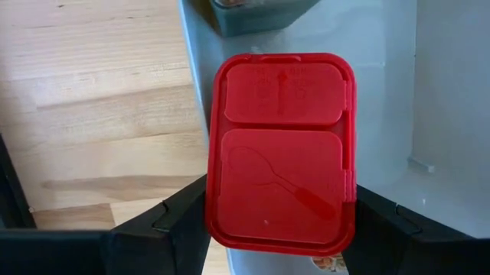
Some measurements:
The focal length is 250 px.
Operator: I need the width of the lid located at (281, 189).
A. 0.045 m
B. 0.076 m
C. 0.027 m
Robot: A
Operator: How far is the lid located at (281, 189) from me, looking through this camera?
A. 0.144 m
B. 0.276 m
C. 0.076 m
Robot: C
